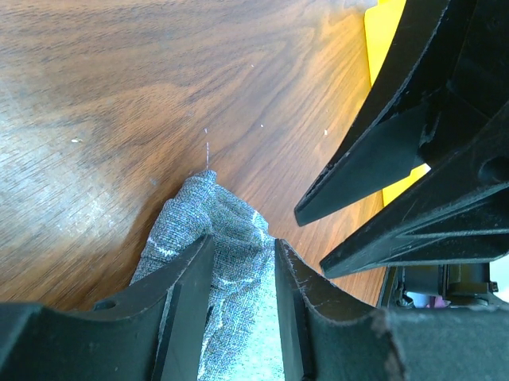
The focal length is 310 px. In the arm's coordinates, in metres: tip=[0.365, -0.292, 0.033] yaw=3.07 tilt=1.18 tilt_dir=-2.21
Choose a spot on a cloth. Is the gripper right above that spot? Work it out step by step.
Cloth: at (241, 348)
Where the gripper would land: (227, 242)
Gap right in the picture ≈ 0.012 m
Gap up in the picture ≈ -0.056 m
Picture right, in the arm's axes = (cos(yaw), sin(yaw)) = (cos(3.07), sin(3.07)) = (-0.997, 0.072)
Picture up, in the arm's axes = (-sin(yaw), cos(yaw)) = (-0.072, -0.997)
Move = gap right * picture right + gap up * picture up = 0.012 * (-0.997, 0.072) + (-0.056) * (-0.072, -0.997) = (-0.008, 0.057) m
Goal = tip + move = (0.365, -0.292) + (-0.008, 0.057) = (0.357, -0.235) m
Length of the move = sqrt((-0.008)^2 + 0.057^2) = 0.058 m
Lined up (within 0.02 m)? 0.058 >= 0.02, so no
